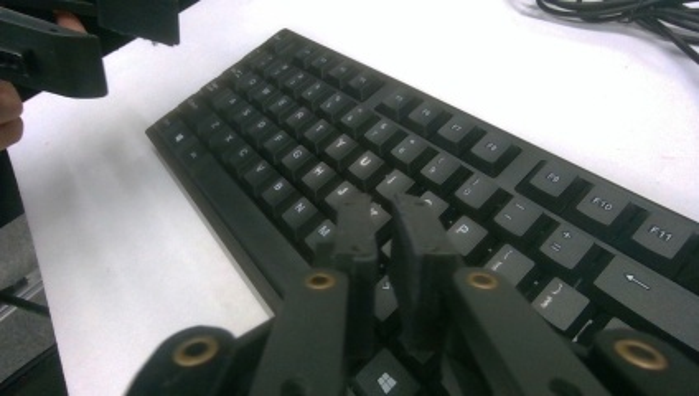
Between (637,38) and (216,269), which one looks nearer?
(216,269)

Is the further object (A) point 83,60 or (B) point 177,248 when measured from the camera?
(B) point 177,248

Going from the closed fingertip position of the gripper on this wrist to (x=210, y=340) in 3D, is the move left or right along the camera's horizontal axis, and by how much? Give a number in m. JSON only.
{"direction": "left", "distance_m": 0.030}

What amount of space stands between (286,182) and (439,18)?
0.590 feet

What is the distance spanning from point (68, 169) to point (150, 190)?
9.3cm

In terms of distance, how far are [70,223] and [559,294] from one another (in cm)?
27.6

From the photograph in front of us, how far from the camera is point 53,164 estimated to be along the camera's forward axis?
0.28 metres

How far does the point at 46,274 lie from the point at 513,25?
1.086 feet

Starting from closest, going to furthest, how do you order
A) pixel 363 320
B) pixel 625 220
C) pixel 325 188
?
1. pixel 363 320
2. pixel 625 220
3. pixel 325 188

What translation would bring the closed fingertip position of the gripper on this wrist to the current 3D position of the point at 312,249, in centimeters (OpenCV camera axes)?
(-2.4, 1.5, 3.9)

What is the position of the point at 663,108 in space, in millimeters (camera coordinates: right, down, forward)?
(153, -44, 173)

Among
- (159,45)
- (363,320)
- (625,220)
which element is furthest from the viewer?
(159,45)

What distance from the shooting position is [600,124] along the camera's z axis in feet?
0.58

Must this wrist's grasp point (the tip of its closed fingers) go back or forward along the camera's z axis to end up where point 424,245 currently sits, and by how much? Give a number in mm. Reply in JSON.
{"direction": "back", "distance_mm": 37}

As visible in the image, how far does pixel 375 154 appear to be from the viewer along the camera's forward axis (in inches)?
6.99

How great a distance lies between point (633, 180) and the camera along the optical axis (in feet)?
0.51

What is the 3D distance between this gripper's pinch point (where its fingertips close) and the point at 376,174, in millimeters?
56

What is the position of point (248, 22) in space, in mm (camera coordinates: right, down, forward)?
(-94, -165, 334)

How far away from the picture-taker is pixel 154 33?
0.620ft

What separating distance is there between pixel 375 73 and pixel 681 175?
152 millimetres

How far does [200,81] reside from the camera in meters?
0.29

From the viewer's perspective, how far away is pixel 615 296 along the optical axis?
0.368 ft

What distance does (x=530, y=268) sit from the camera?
0.12m

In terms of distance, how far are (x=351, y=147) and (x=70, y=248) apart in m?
0.19

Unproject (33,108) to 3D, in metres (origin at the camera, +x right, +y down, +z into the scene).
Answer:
(-0.301, -0.086, 0.340)

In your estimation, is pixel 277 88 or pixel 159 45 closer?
pixel 277 88

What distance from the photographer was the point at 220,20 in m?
0.35
